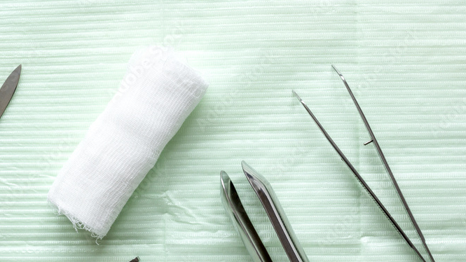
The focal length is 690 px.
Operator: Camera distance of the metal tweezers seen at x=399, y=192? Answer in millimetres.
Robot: 390 millimetres
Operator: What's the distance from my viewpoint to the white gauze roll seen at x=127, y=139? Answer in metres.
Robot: 0.375 metres
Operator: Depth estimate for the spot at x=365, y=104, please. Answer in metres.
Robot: 0.398 metres
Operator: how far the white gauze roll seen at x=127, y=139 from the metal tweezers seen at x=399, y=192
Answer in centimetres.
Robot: 15.5 centimetres
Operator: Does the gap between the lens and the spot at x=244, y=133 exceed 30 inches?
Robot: no
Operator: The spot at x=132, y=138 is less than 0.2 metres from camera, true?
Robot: no
